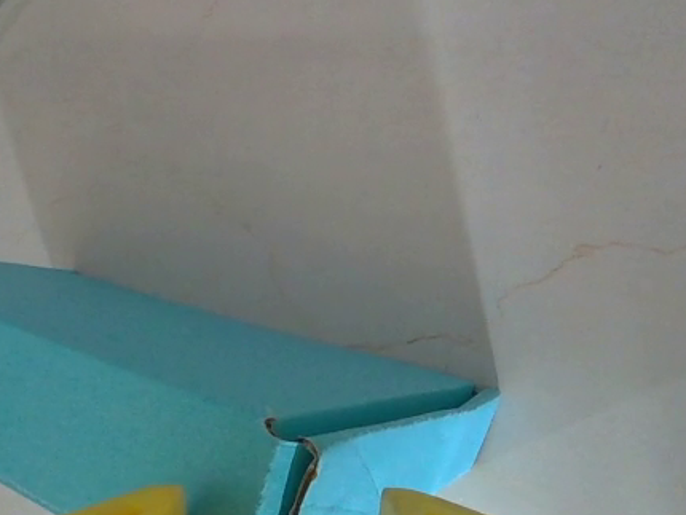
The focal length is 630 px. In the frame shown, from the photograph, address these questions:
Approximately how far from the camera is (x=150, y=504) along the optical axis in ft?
0.260

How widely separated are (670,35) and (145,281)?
20.7cm

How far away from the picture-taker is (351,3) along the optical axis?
0.727ft

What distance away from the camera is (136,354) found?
12.7cm

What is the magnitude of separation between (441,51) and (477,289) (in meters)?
0.077

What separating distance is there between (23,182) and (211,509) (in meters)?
0.264

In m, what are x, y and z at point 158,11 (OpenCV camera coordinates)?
(-0.077, -0.103, 0.261)

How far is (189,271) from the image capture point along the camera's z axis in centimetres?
25.7

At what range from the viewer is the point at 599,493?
189 millimetres

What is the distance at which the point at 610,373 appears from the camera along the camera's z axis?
18.7cm

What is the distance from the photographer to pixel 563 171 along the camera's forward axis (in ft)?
0.630

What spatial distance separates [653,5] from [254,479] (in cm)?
16.5

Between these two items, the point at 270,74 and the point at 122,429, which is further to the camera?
the point at 270,74

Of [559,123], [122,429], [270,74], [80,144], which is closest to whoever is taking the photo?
[122,429]

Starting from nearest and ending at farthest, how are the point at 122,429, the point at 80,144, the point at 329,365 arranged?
1. the point at 122,429
2. the point at 329,365
3. the point at 80,144

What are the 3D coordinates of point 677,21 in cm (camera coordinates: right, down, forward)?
(8.8, -6.2, 17.9)

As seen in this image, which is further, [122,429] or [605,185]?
[605,185]

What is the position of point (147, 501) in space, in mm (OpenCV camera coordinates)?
(-26, 33, 80)

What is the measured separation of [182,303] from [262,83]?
3.73 inches

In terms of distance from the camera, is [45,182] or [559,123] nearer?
[559,123]

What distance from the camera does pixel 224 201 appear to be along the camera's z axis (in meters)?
0.248

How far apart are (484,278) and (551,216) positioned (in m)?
0.027

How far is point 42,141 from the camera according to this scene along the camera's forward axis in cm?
29.7
